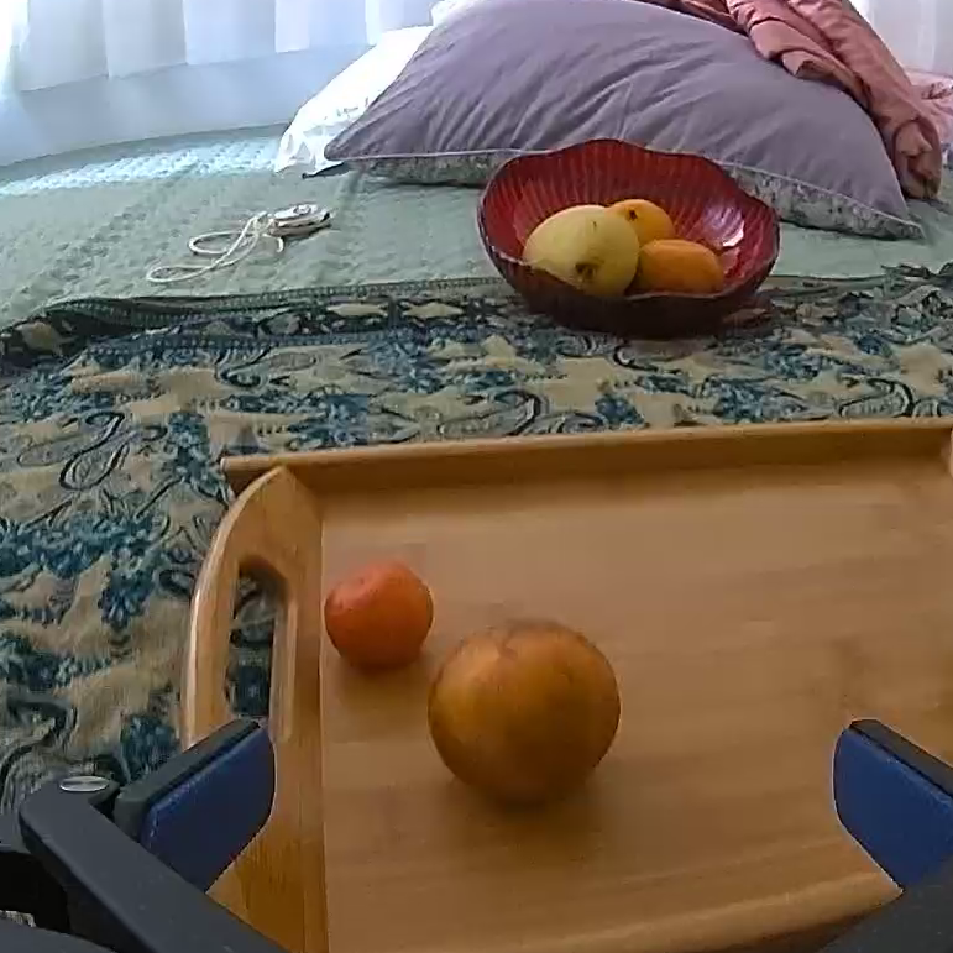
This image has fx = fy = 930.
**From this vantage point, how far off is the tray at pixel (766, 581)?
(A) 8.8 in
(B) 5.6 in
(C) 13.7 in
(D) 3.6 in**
(C)

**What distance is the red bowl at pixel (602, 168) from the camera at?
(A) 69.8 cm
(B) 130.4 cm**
(A)

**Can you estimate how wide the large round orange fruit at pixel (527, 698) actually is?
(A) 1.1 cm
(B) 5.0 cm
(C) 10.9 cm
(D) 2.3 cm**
(B)

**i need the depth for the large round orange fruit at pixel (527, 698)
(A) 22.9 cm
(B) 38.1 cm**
(A)

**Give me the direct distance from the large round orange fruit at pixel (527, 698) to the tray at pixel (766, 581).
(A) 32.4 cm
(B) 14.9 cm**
(B)

